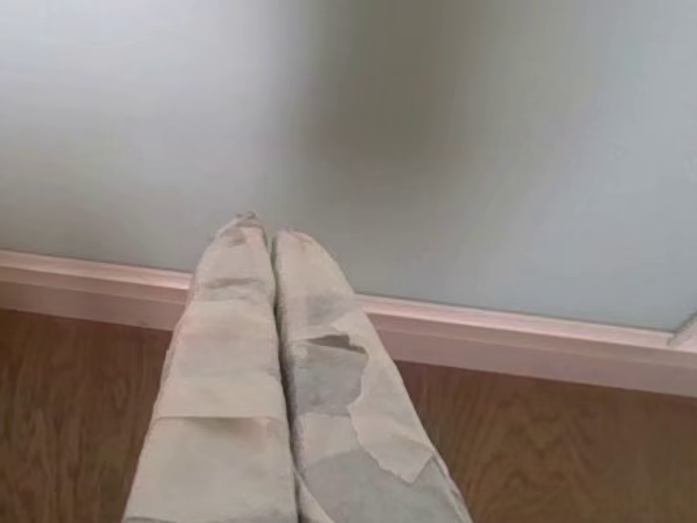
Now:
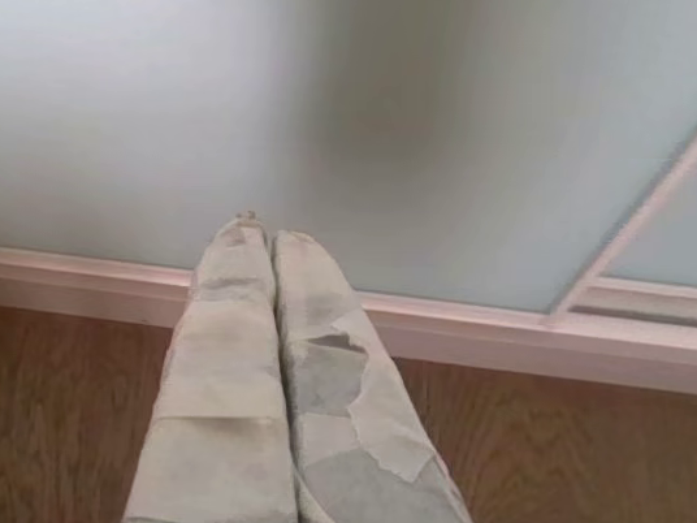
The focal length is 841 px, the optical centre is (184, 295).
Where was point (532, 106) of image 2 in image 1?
[532, 109]
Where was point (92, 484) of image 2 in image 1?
[92, 487]
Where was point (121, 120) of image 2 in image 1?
[121, 123]
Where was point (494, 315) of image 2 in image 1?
[495, 318]
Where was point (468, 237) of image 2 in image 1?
[469, 240]
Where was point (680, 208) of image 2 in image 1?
[681, 212]
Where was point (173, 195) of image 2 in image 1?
[173, 198]
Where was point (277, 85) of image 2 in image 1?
[277, 88]
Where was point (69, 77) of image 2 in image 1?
[69, 80]
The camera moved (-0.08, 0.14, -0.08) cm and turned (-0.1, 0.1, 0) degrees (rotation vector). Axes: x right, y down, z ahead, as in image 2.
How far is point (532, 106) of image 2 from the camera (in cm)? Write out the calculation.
Match in image 1: (532, 109)
Lens distortion: small
Without the rotation = (532, 109) rotated by (0.1, -0.1, 0) degrees = (530, 108)
Shift in x = 530 - 532 = -2 px, too small to triangulate
Estimated depth: about 48.2 cm
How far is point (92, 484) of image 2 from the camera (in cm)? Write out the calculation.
Match in image 1: (92, 487)
Lens distortion: small
Without the rotation = (92, 487) rotated by (0.1, -0.1, 0) degrees = (91, 485)
Shift in x = 91 - 92 = -1 px, too small to triangulate
Estimated depth: about 71.1 cm
